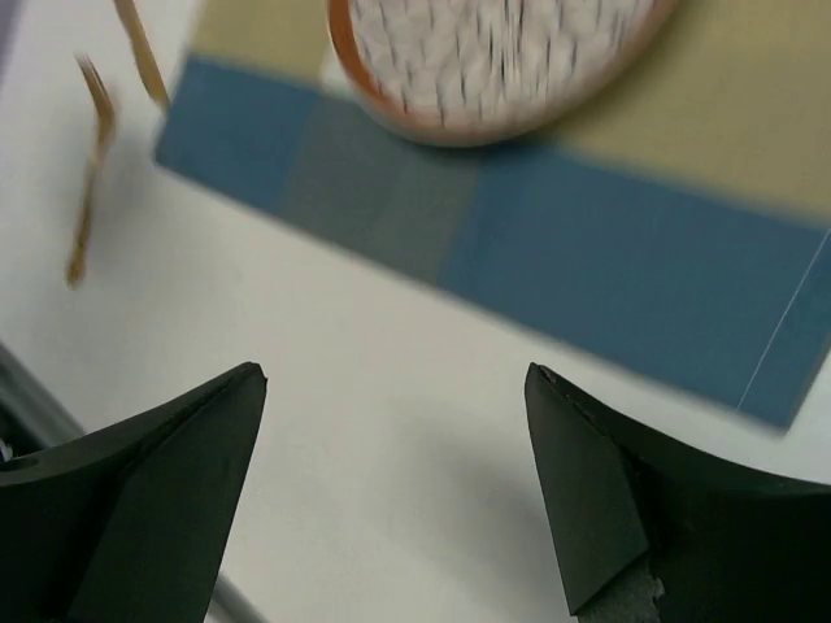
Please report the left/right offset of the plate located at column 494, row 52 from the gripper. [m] Estimate: 0.049 meters right.
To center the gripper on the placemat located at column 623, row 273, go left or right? Right, no doubt.
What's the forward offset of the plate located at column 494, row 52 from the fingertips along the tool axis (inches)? Looks like 8.6 inches.
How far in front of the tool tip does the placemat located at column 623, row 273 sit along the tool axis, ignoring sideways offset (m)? Roughly 0.097 meters ahead of the tips.
